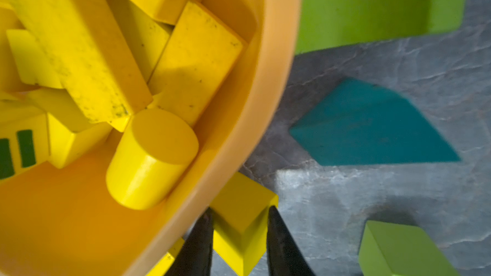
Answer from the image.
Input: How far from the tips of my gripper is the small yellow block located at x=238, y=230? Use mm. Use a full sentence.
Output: The Euclidean distance from the gripper fingertips to the small yellow block located at x=238, y=230 is 11 mm.
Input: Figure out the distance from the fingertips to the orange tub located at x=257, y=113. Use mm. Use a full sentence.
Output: Measured from the fingertips, the orange tub located at x=257, y=113 is 77 mm away.
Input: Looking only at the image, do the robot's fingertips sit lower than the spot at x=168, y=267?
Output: No.
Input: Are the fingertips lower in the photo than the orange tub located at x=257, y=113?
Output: Yes.
